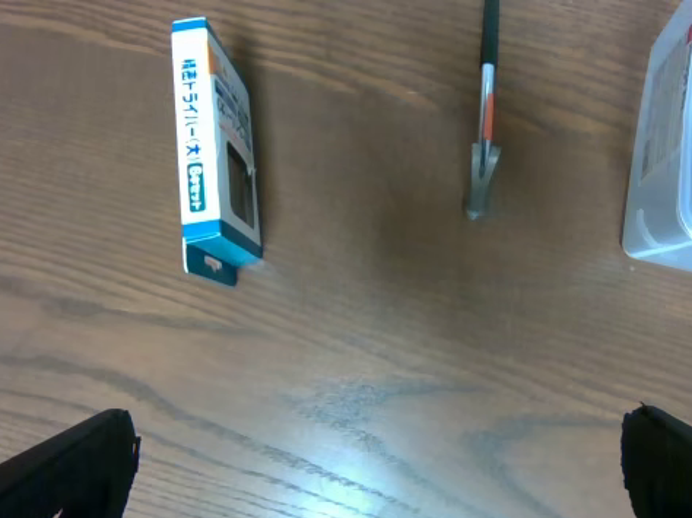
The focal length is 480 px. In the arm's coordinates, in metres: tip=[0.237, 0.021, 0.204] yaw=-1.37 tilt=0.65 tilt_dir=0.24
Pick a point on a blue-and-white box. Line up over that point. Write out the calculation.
Blue-and-white box: at (221, 234)
Spot straight below the gripper: (396, 379)
Offset right in the picture ≈ -0.092 m
Offset up in the picture ≈ 0.077 m
Picture right, in the arm's axes = (cos(yaw), sin(yaw)) = (cos(-1.37), sin(-1.37)) = (0.199, -0.980)
Picture up, in the arm's axes = (-sin(yaw), cos(yaw)) = (0.980, 0.199)
Move = offset right · picture right + offset up · picture up = -0.092 · (0.199, -0.980) + 0.077 · (0.980, 0.199) = (0.057, 0.105) m
New position = tip + move = (0.237, 0.021) + (0.057, 0.105) = (0.294, 0.126) m
Length of the move = √(0.057² + 0.105²) = 0.119 m
Lined up to begin with (within 0.02 m)? 0.119 ≥ 0.02, so no
